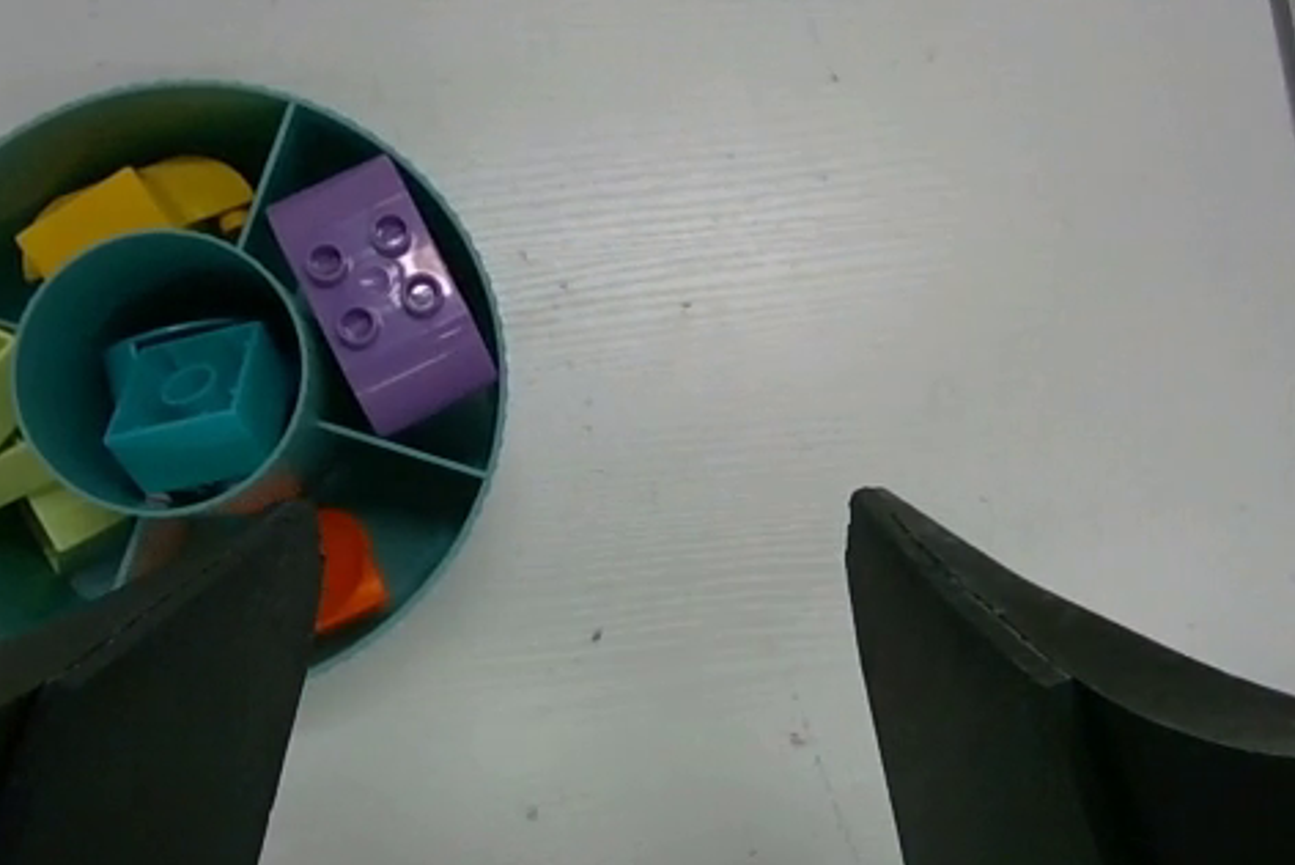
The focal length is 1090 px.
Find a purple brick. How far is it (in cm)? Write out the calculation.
Pixel: (355, 240)
Opposite edges: (327, 183), (439, 409)
Apparent size = √((439 − 327)² + (409 − 183)²) = 252 px
Real size ≈ 5.9 cm
Depth = focal length × real size ÷ apparent size = 1090 × 5.9 ÷ 252 = 25.5 cm
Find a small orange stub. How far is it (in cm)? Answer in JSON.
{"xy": [355, 591], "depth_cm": 28.1}
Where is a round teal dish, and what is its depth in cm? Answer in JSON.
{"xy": [415, 487], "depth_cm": 29.2}
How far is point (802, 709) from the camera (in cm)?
35.7
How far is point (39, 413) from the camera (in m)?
0.234
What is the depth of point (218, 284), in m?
0.257
